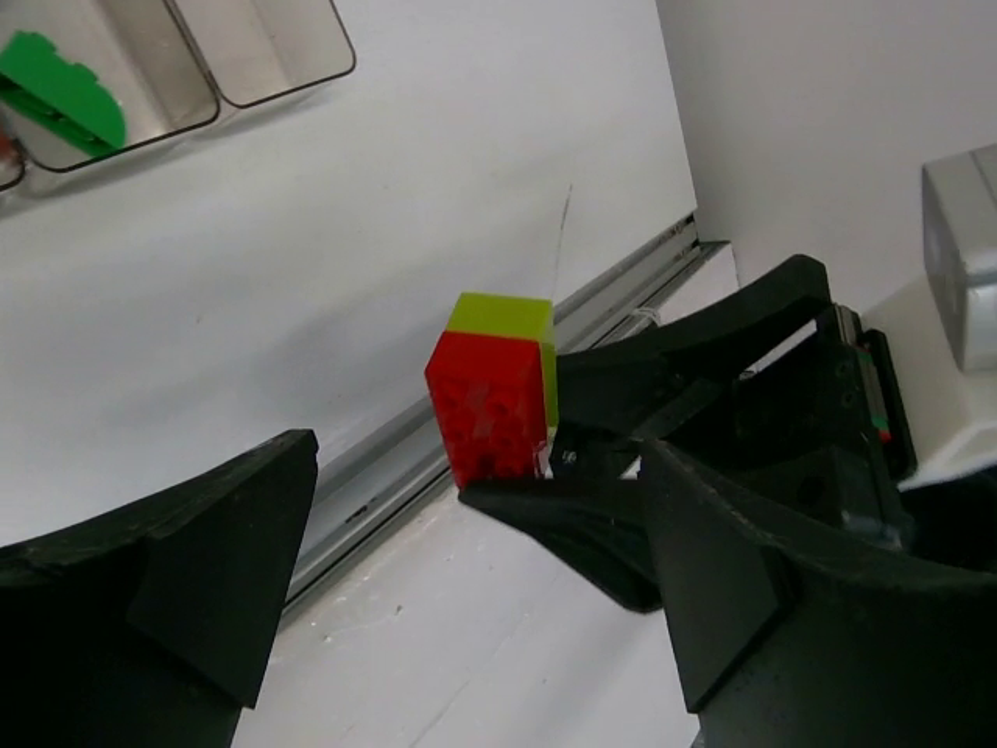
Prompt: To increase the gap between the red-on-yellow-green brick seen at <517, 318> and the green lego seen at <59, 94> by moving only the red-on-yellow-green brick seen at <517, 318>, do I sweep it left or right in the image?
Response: Right

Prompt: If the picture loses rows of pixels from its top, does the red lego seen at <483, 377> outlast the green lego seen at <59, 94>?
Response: Yes

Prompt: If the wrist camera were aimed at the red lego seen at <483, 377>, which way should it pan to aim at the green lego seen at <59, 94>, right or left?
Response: Left

